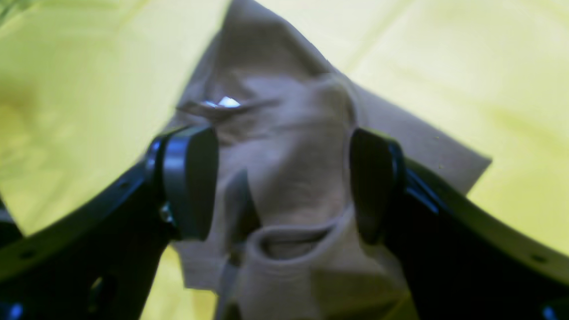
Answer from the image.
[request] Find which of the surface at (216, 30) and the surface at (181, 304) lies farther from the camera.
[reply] the surface at (216, 30)
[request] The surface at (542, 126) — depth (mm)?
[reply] around 205 millimeters
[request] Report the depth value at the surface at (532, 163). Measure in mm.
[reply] around 201 millimeters
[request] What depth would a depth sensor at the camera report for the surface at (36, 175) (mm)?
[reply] around 243 millimeters
